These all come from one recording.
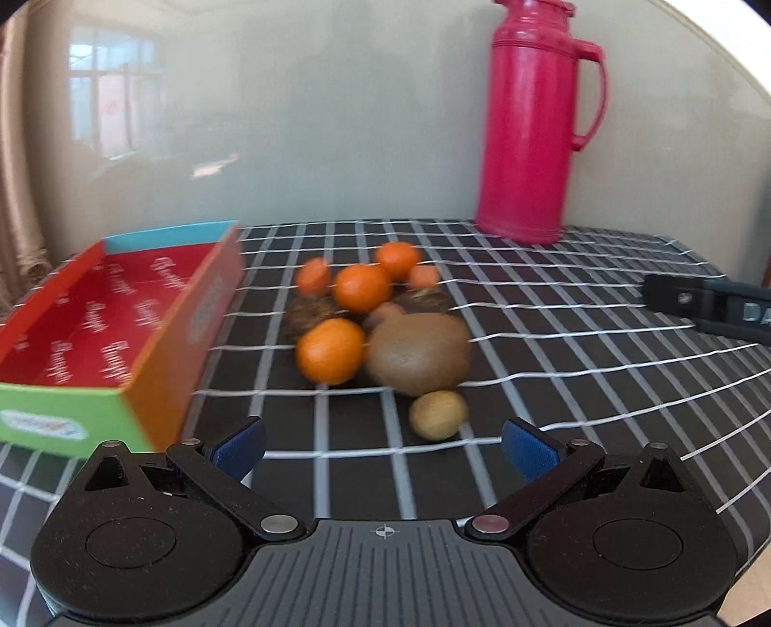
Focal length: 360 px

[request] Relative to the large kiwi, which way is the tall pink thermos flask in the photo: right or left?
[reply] right
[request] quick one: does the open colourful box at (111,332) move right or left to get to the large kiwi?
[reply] right
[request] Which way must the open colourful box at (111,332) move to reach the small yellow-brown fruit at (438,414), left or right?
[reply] right
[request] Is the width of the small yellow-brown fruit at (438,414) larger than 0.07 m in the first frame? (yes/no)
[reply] no
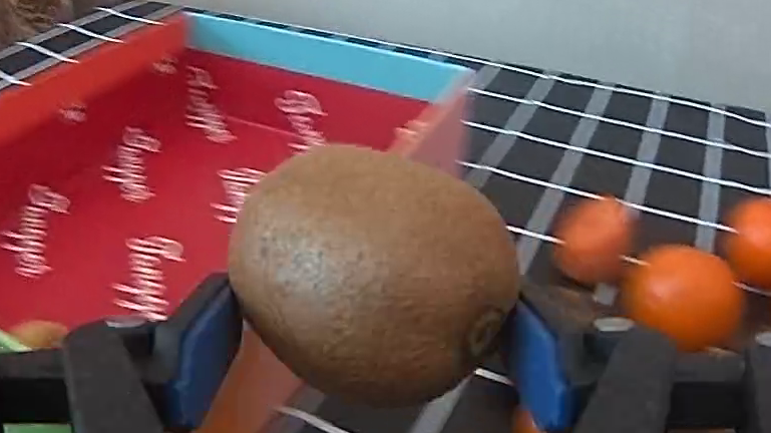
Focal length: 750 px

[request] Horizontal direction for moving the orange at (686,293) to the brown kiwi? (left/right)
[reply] left
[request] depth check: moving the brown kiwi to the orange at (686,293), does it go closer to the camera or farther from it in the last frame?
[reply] farther
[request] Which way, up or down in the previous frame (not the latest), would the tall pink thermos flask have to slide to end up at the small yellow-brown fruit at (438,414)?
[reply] down
